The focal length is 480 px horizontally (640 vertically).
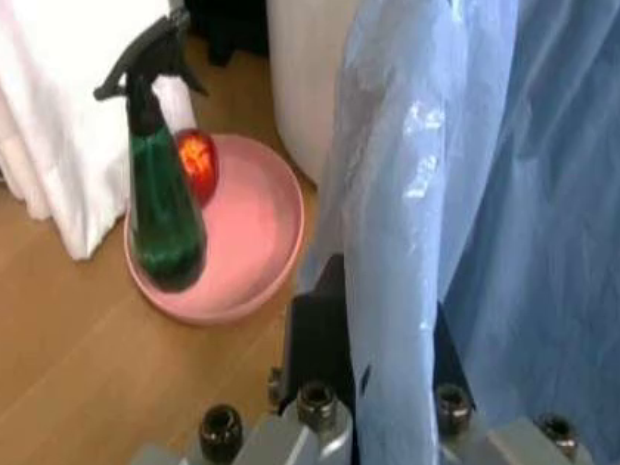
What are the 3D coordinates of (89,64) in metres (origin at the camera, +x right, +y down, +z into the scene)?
(-0.219, -0.124, 0.490)

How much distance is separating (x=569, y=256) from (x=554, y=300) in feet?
0.06

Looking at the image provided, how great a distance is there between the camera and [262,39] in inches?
29.49

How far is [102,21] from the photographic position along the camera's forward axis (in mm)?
482

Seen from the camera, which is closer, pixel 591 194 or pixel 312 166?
pixel 591 194

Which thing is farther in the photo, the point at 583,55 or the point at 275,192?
the point at 275,192

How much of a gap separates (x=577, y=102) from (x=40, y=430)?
1.659 ft

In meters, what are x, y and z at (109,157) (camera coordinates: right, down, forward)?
(-0.223, -0.062, 0.543)

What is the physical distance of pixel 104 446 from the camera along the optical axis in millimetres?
466

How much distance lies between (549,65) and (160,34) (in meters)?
0.32

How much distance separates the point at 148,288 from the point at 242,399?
14.2 cm

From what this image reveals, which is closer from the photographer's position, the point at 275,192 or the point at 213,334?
the point at 213,334

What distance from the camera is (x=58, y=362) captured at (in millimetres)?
507

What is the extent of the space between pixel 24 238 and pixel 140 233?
0.19 meters

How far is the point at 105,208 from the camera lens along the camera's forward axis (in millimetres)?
561

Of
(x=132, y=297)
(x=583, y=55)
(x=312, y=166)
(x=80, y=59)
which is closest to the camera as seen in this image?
(x=583, y=55)

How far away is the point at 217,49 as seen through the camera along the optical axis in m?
0.75

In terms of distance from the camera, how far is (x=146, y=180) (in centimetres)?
47.3

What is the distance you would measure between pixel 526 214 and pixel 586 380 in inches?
2.67

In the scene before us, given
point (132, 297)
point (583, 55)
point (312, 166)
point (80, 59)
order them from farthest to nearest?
point (312, 166), point (132, 297), point (80, 59), point (583, 55)

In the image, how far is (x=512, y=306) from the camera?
0.714 ft

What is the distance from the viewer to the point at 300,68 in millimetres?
554

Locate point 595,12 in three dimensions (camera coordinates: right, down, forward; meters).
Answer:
(0.102, -0.058, 0.173)
